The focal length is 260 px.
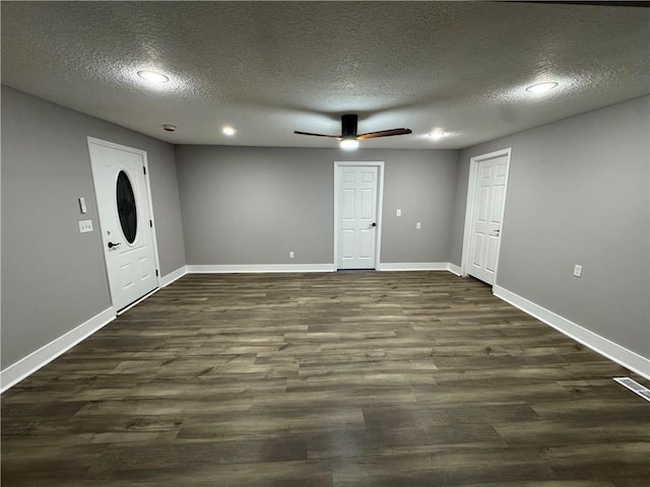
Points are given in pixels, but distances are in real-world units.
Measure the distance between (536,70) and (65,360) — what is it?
14.6 feet

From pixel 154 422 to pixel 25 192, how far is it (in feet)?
7.16

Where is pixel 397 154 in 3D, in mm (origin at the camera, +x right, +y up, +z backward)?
(1345, 1646, -4895)

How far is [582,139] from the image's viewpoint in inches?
107

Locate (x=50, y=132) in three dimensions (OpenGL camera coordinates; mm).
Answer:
(-2526, 1023, -2430)

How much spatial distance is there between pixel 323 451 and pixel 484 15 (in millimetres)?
2461

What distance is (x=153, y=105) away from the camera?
249 cm

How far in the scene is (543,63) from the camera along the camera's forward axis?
1674 mm

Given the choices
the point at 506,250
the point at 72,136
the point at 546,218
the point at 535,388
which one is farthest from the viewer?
the point at 506,250

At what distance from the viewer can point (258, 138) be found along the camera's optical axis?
13.1 feet

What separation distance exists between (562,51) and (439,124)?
1.66m

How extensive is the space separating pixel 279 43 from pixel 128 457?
8.27ft

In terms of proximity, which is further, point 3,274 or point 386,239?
point 386,239

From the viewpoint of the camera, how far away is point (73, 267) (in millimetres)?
2672

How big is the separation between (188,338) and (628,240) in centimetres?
431

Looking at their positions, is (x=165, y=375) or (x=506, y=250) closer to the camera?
(x=165, y=375)

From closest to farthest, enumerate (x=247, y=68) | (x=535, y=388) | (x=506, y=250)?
(x=247, y=68) < (x=535, y=388) < (x=506, y=250)

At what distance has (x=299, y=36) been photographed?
140 centimetres

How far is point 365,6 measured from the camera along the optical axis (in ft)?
3.89

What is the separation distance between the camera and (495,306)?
3.58 metres

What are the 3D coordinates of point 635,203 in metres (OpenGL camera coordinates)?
(2.70, 0.35, -2.30)

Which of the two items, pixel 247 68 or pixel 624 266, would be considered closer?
pixel 247 68

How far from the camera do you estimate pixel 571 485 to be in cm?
139
